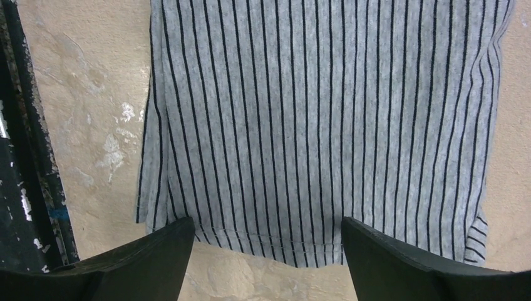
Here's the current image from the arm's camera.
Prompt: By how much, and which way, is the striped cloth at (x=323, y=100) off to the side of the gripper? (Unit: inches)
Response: right: 1.2 inches

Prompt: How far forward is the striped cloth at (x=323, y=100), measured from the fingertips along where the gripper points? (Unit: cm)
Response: 3.5 centimetres

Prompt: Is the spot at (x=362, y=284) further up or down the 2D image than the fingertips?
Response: down

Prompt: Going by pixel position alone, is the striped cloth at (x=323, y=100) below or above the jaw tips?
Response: above

